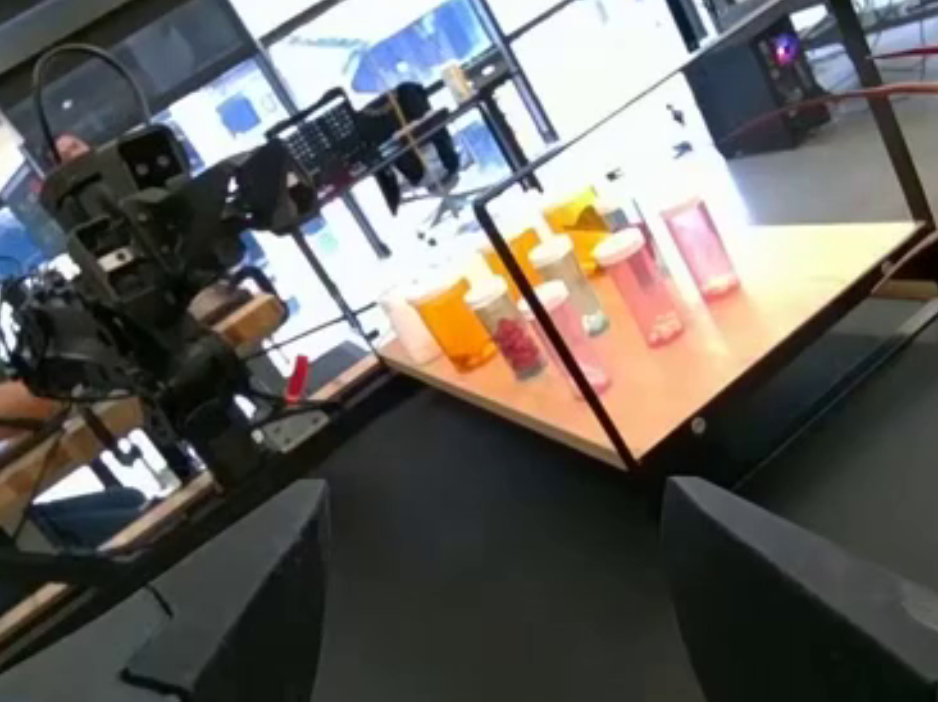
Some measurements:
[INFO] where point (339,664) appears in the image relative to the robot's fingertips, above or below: Below.
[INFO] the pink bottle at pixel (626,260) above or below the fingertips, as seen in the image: Above.
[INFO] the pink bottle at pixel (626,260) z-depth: 505 mm.
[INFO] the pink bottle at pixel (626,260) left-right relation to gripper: Right.
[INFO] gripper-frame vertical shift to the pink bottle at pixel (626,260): 53 mm down.
